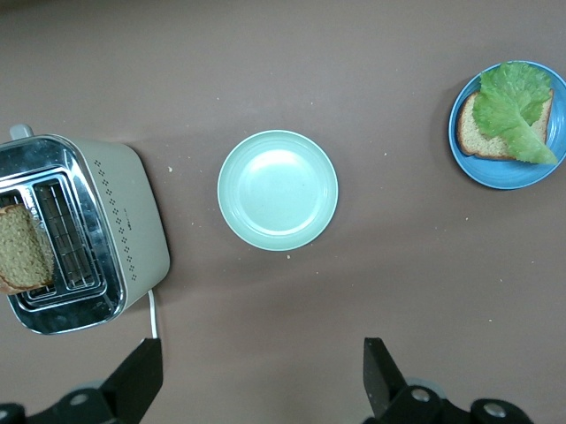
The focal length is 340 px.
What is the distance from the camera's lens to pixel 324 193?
573 mm

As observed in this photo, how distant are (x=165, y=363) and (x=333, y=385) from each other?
12.51 inches

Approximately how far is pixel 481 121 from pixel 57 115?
0.701 metres

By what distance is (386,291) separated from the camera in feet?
1.986

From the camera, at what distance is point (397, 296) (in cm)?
60.6

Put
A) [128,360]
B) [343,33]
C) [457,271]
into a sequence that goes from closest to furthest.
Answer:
[128,360]
[343,33]
[457,271]

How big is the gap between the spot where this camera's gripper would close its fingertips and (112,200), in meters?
0.369

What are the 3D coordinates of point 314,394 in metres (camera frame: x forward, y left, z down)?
(0.638, -0.053, 0.336)

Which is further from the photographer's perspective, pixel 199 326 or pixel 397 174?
pixel 199 326

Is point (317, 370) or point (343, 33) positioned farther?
point (317, 370)

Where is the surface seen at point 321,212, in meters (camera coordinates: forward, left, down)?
(0.576, -0.059, -0.005)

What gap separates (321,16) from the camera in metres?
0.544

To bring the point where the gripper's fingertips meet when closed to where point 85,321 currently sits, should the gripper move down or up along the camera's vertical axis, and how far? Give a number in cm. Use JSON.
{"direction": "down", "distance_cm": 7.4}

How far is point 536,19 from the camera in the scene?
0.536 metres

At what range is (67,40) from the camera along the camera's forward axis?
56.3 centimetres

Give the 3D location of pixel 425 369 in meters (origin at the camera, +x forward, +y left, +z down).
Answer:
(0.623, -0.256, 0.283)

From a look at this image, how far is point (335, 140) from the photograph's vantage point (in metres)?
0.572

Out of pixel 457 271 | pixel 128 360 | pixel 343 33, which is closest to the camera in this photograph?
pixel 128 360

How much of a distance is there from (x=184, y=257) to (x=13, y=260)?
0.251 metres

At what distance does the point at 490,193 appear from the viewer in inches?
22.64

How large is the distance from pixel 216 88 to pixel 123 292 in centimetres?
34.8

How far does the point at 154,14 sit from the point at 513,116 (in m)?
0.587

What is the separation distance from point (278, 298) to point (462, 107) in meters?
0.443

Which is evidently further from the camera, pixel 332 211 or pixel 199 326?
pixel 199 326

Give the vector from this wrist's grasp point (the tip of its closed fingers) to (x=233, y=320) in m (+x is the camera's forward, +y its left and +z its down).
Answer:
(0.459, 0.087, 0.129)

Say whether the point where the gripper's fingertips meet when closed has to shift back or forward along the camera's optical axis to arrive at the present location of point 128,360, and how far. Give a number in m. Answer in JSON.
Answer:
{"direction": "back", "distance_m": 0.037}

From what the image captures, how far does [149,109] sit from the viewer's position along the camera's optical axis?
0.575 m
